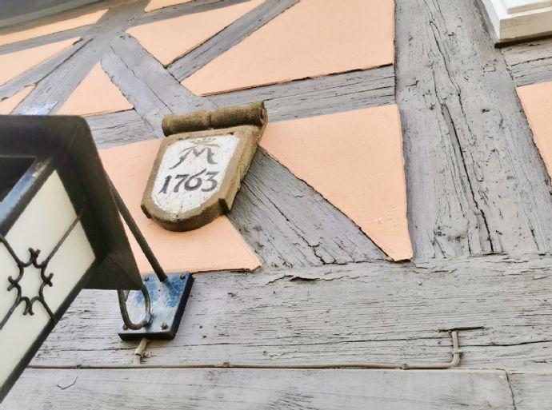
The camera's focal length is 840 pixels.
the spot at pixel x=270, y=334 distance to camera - 185 centimeters
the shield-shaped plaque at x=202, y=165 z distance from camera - 221 centimeters
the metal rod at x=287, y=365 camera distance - 177 centimeters
